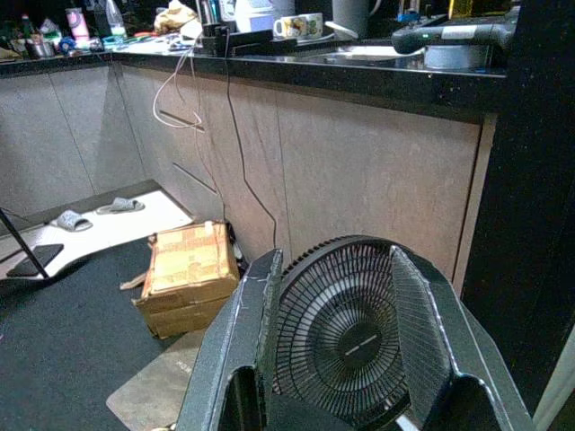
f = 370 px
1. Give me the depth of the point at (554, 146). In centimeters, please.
38.4 cm
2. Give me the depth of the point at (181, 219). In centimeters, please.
177.7 cm
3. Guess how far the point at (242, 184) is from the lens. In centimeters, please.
116.9 cm
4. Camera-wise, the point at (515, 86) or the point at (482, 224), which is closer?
the point at (515, 86)
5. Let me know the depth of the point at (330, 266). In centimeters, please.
56.5 cm
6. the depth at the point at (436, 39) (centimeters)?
54.6 cm
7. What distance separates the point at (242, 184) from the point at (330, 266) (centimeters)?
66.6 cm
